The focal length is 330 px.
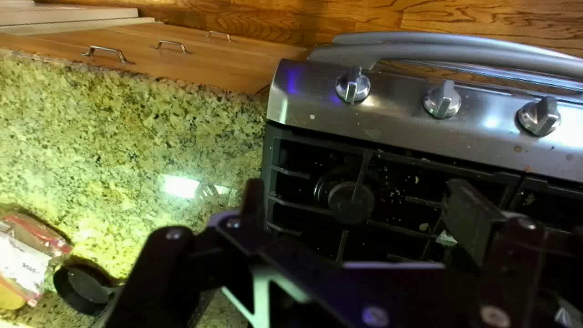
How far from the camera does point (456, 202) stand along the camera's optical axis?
149 mm

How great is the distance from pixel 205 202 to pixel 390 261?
14.20 inches

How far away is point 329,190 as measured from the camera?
581mm

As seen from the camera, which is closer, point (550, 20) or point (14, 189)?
point (14, 189)

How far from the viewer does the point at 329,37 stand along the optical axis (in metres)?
1.330

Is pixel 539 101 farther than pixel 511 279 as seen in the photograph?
Yes

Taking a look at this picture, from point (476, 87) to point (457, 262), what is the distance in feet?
0.918

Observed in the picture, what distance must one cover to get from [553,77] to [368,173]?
1.000ft

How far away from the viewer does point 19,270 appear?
755 mm

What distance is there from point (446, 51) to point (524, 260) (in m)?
0.505

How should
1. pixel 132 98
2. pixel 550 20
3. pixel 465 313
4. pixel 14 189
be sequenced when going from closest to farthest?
pixel 465 313 → pixel 132 98 → pixel 14 189 → pixel 550 20

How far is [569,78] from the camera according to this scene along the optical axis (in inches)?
19.37

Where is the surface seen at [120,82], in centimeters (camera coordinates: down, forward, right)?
(-14.4, 58.6, -30.3)

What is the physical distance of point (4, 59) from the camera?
0.624 metres

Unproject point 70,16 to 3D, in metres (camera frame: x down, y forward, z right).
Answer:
(-0.513, 1.153, -0.767)

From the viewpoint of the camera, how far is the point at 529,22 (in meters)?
1.167

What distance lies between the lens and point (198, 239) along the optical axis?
114mm

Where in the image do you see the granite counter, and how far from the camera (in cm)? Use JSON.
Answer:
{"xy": [137, 137], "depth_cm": 62.6}
